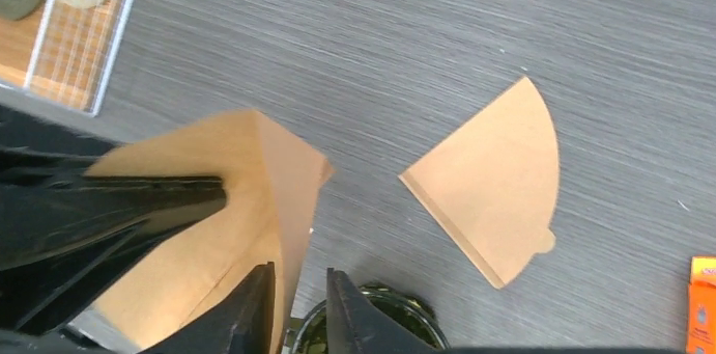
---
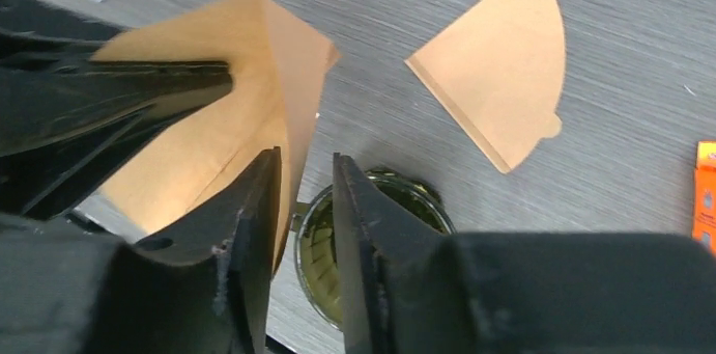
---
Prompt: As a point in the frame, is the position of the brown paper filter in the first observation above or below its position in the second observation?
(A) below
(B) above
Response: (A) below

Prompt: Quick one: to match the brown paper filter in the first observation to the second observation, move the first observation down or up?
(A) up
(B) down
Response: (A) up

